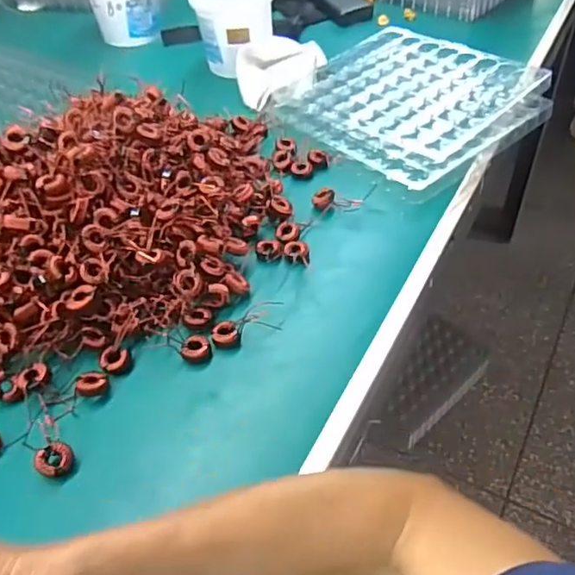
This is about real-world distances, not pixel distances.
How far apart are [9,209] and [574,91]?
197.5cm

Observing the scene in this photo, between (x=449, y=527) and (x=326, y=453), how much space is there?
158 mm

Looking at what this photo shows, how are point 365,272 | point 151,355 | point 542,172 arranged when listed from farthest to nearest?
point 542,172 → point 365,272 → point 151,355

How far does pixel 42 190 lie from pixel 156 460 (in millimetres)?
285

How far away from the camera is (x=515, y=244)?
1.616 metres

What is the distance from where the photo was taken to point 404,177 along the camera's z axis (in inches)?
26.76

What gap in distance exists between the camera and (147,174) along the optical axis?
0.623 meters

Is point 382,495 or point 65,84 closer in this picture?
point 382,495

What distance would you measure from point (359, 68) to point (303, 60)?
10.4 cm

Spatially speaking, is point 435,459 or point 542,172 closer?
point 435,459

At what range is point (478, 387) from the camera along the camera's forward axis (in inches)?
50.64

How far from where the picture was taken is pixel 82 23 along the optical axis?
1125mm

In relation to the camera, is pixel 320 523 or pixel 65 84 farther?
pixel 65 84

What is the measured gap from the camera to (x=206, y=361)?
1.702 feet

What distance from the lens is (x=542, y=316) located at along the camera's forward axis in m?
1.456

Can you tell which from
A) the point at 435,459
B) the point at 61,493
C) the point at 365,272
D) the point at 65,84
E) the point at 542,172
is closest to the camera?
the point at 61,493

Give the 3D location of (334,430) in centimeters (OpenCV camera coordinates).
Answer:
(4.1, 12.1, 45.6)

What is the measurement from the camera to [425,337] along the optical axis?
49.14 inches

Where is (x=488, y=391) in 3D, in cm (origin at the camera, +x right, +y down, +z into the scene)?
(48.2, 25.1, 127.9)

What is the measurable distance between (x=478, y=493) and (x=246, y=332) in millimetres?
823

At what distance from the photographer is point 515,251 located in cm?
160.7

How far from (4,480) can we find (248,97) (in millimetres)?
618

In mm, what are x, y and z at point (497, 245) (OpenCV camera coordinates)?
(630, -123, 1623)
